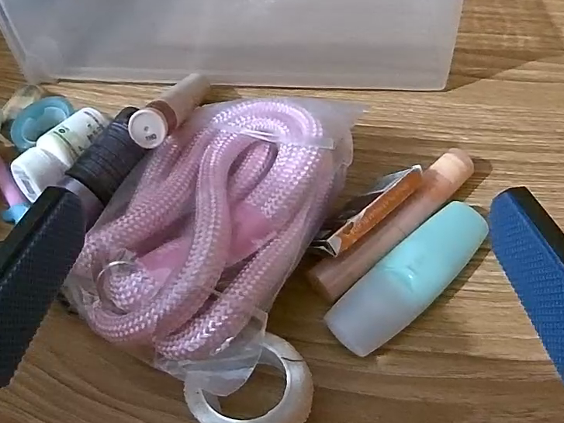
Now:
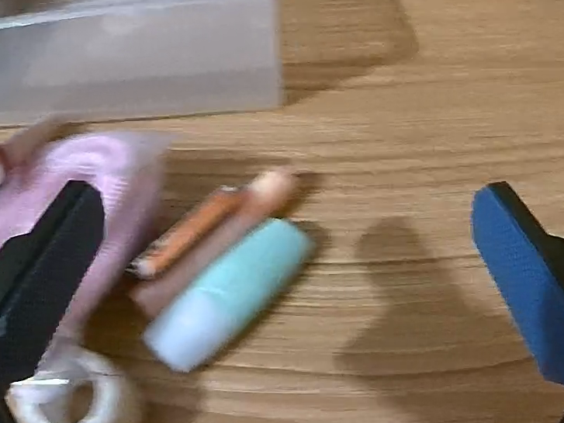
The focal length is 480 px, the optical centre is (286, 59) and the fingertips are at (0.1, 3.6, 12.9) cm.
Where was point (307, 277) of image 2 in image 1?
[480, 262]
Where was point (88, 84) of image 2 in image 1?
[233, 46]
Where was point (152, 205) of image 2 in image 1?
[340, 179]
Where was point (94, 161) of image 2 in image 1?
[273, 127]
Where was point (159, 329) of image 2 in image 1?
[340, 311]
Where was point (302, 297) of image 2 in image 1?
[475, 282]
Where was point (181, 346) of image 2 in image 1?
[361, 329]
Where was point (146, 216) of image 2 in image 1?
[333, 191]
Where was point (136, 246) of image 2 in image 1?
[321, 222]
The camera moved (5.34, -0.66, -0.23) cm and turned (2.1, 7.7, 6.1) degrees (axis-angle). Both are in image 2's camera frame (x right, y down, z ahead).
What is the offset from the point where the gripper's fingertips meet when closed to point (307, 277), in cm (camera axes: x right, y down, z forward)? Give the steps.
Match in image 1: (480, 262)
Lens distortion: too large to triangulate
Depth by eye ≈ 17.3 cm
Right of the camera ≈ 0.8 cm
Down from the camera ≈ 8.5 cm
From the fingertips = (right, down, depth) − fingertips = (0.8, 8.5, 17.3) − (0.1, 3.6, 12.9) = (0.7, 4.9, 4.4) cm
Between the fingers? no
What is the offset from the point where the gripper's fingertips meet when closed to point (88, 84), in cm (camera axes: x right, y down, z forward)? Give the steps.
Match in image 1: (233, 46)
Lens distortion: too large to triangulate
Depth by eye ≈ 23.6 cm
Right of the camera ≈ -10.3 cm
Down from the camera ≈ 1.3 cm
From the fingertips = (right, down, depth) − fingertips = (-10.3, 1.3, 23.6) − (0.1, 3.6, 12.9) = (-10.4, -2.3, 10.7) cm
Between the fingers? no
